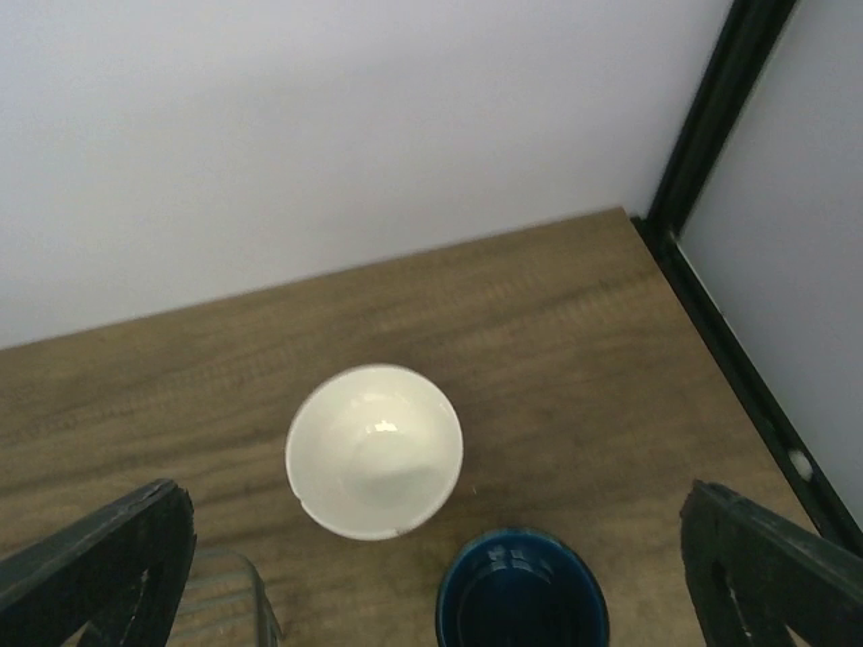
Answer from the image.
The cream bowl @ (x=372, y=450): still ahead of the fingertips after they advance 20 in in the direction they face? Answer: No
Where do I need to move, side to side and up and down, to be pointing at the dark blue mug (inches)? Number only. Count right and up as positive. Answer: (+2.1, -9.2)
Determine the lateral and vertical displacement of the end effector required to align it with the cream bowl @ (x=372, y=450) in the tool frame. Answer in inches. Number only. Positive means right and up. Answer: (-1.9, -7.3)
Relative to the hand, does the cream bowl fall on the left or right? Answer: left
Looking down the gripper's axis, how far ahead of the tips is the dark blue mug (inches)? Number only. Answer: 6.6
